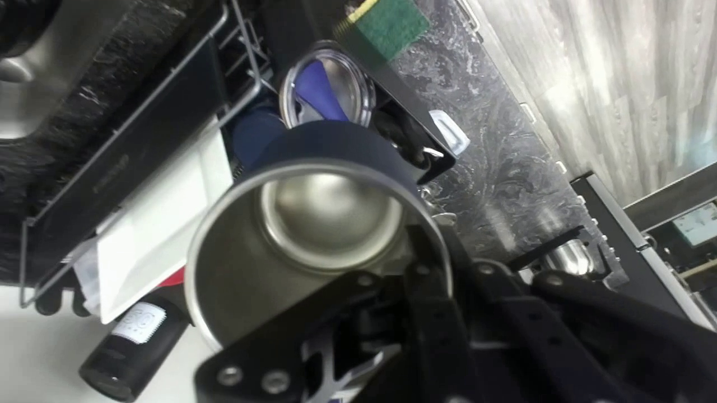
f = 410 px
1. Looking at this photo, what's the depth of the spot at pixel <186, 128>?
A) 8.9 in B) 13.7 in
B
2. Looking at this photo, what's the depth of the thermos seen at <330, 143>?
A) 5.7 in B) 9.5 in
A
3. Looking at this photo, what's the depth of the spot at pixel <210, 135>?
A) 13.2 in B) 3.7 in C) 7.0 in
A
4. Looking at this photo, what's the depth of the spot at pixel <385, 249>?
A) 8.4 in B) 23.8 in C) 14.1 in
A
